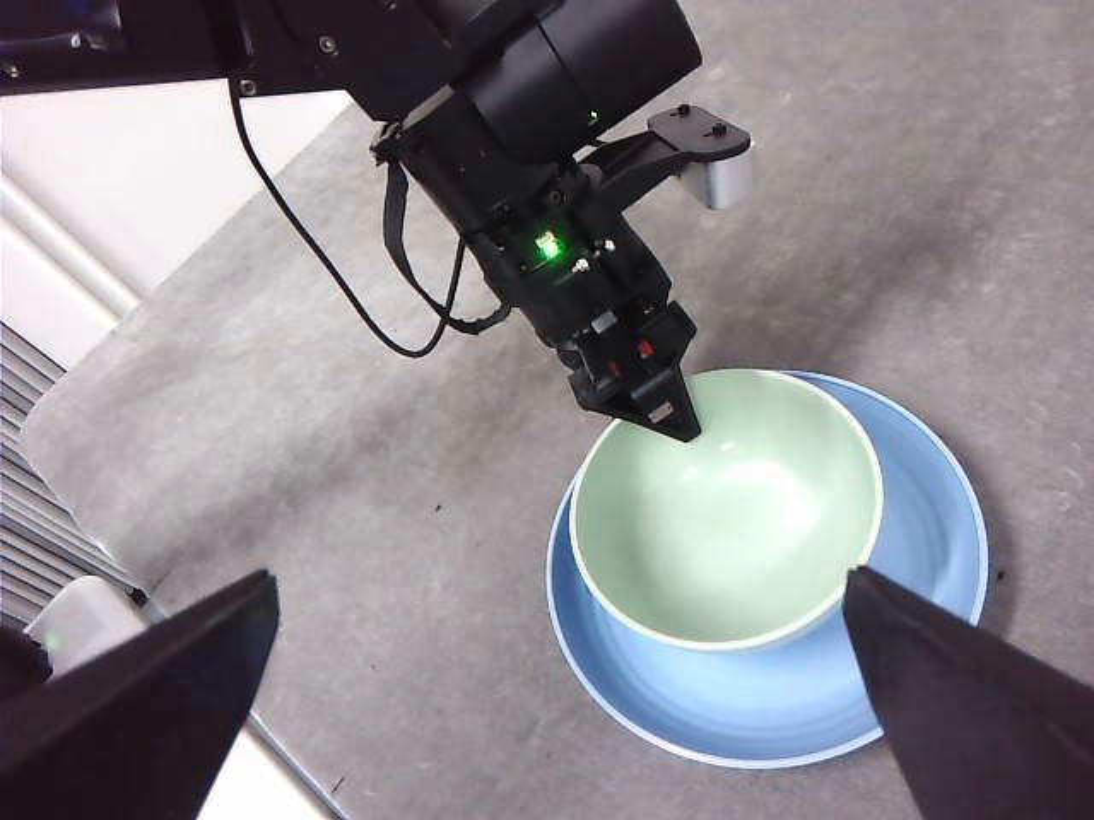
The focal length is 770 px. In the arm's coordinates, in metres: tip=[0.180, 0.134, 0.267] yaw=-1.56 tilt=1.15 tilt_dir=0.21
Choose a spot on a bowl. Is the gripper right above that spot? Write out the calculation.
Bowl: pixel (727, 511)
Spot straight below the gripper: below the picture
Error right in the picture ≈ -0.006 m
Error up in the picture ≈ 0.160 m
Picture right, in the arm's axes = (cos(yaw), sin(yaw)) = (cos(-1.56), sin(-1.56)) = (0.011, -1.000)
Picture up, in the arm's axes = (-sin(yaw), cos(yaw)) = (1.000, 0.011)
Move = error right * picture right + error up * picture up = -0.006 * (0.011, -1.000) + 0.160 * (1.000, 0.011) = (0.160, 0.008) m
Goal = tip + move = (0.180, 0.134) + (0.160, 0.008) = (0.340, 0.142) m
Distance to move = sqrt(0.160^2 + 0.008^2) = 0.160 m
Lined up (within 0.02 m)? 0.160 >= 0.02, so no
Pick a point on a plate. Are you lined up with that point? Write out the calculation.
Plate: pixel (932, 511)
Spot straight below the gripper: below the picture
Error right in the picture ≈ 0.084 m
Error up in the picture ≈ 0.139 m
Picture right, in the arm's axes = (cos(yaw), sin(yaw)) = (cos(-1.56), sin(-1.56)) = (0.011, -1.000)
Picture up, in the arm's axes = (-sin(yaw), cos(yaw)) = (1.000, 0.011)
Move = error right * picture right + error up * picture up = 0.084 * (0.011, -1.000) + 0.139 * (1.000, 0.011) = (0.140, -0.082) m
Goal = tip + move = (0.180, 0.134) + (0.140, -0.082) = (0.320, 0.052) m
Distance to move = sqrt(0.140^2 + (-0.082)^2) = 0.162 m
Lined up (within 0.02 m)? 0.162 >= 0.02, so no
